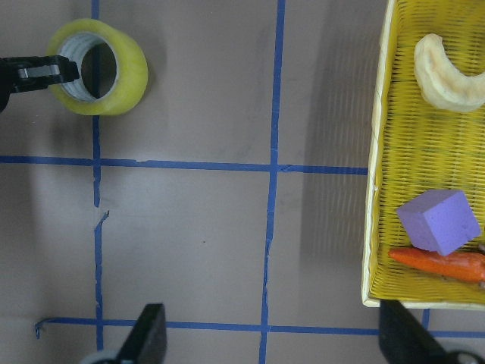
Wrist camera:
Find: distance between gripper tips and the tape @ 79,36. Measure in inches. Roughly 15.7 inches.
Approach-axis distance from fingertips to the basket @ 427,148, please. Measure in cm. Roughly 32.4 centimetres ahead of the tips.
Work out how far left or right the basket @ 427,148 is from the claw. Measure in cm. 23.1 centimetres right, more or less.
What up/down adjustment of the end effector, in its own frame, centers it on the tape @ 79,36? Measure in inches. You'd move 8.0 inches up.
